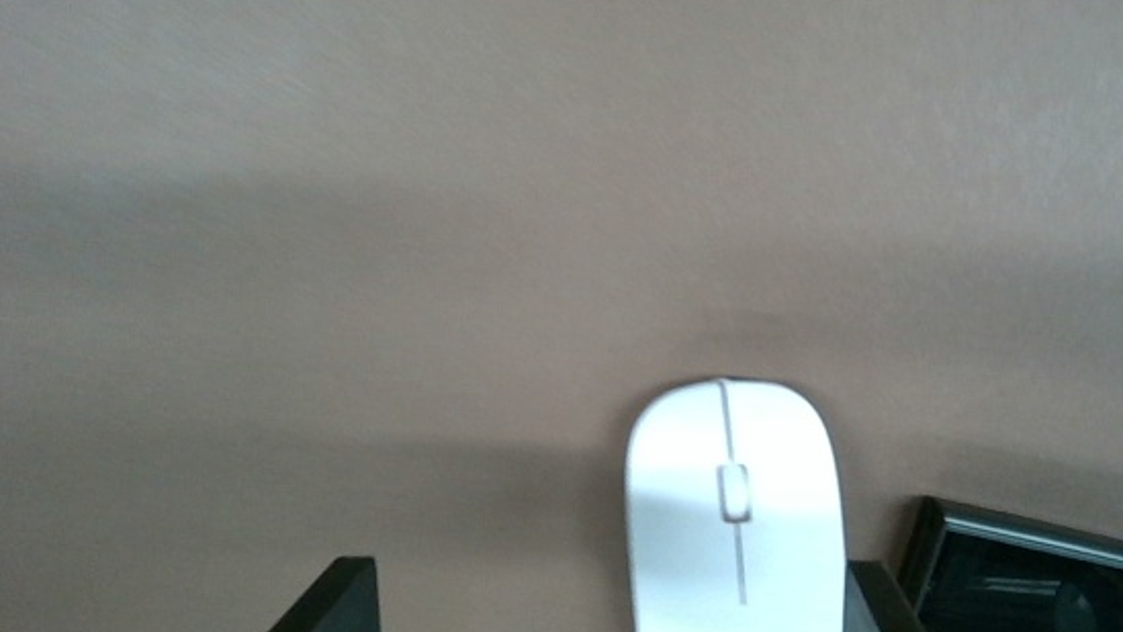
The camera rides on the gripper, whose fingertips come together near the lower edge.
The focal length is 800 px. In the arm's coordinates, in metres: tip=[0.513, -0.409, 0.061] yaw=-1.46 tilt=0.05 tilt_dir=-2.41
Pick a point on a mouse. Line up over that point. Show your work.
Mouse: at (737, 561)
Going straight down, the gripper lands at: (618, 491)
Offset right in the picture ~ 0.031 m
Offset up in the picture ~ -0.011 m
Picture right, in the arm's axes = (cos(yaw), sin(yaw)) = (cos(-1.46), sin(-1.46)) = (0.111, -0.994)
Picture up, in the arm's axes = (-sin(yaw), cos(yaw)) = (0.994, 0.111)
Move = offset right * picture right + offset up * picture up = 0.031 * (0.111, -0.994) + (-0.011) * (0.994, 0.111) = (-0.007, -0.032) m
Goal = tip + move = (0.513, -0.409) + (-0.007, -0.032) = (0.506, -0.441) m
Length of the move = sqrt((-0.007)**2 + (-0.032)**2) = 0.033 m
Lined up before the move (within 0.02 m)? 0.033 >= 0.02, so no
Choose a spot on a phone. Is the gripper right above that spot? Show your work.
Phone: at (1042, 594)
Going straight down, the gripper lands at: (618, 491)
Offset right in the picture ~ 0.122 m
Offset up in the picture ~ -0.032 m
Picture right, in the arm's axes = (cos(yaw), sin(yaw)) = (cos(-1.46), sin(-1.46)) = (0.111, -0.994)
Picture up, in the arm's axes = (-sin(yaw), cos(yaw)) = (0.994, 0.111)
Move = offset right * picture right + offset up * picture up = 0.122 * (0.111, -0.994) + (-0.032) * (0.994, 0.111) = (-0.018, -0.125) m
Goal = tip + move = (0.513, -0.409) + (-0.018, -0.125) = (0.495, -0.534) m
Length of the move = sqrt((-0.018)**2 + (-0.125)**2) = 0.126 m
Lined up (within 0.02 m)? 0.126 >= 0.02, so no
